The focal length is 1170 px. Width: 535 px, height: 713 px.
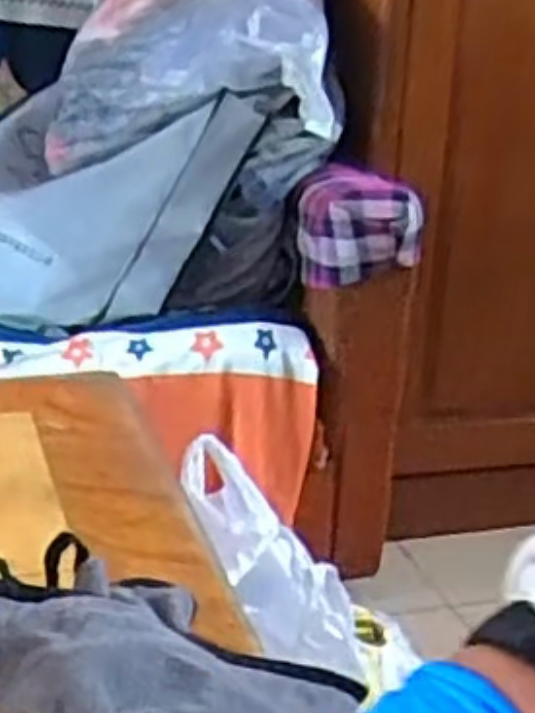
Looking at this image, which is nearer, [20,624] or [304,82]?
[20,624]

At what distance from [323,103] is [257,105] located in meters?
0.08

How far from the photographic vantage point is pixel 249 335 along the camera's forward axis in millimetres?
1338

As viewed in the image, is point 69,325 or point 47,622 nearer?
point 47,622

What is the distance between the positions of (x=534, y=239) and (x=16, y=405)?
43.49 inches

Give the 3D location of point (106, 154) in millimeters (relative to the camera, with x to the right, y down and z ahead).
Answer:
(-190, -238, 1385)

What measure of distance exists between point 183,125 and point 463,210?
53.9 cm

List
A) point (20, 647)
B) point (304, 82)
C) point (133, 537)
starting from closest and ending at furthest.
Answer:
point (20, 647) → point (133, 537) → point (304, 82)

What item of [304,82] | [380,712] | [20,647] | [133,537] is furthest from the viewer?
[304,82]

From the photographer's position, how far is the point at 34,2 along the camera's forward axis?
1.62m

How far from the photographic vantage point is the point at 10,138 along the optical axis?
1503 mm

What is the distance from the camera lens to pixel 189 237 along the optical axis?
4.444 ft

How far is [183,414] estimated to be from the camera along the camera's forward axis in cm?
132.3

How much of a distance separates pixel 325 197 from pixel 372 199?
0.184 ft

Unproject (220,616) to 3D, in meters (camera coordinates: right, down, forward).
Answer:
(-0.024, 0.136, 0.612)

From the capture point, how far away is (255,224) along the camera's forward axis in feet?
4.56

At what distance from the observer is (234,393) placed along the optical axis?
1.34 meters

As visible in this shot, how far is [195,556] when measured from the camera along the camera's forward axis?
2.219ft

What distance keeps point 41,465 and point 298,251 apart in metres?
0.71

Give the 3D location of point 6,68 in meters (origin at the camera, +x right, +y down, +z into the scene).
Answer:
(-0.368, -0.406, 1.664)

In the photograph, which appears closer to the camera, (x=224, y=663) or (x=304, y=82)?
(x=224, y=663)

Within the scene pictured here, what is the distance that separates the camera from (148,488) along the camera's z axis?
76.5cm

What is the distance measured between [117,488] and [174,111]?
69.6cm
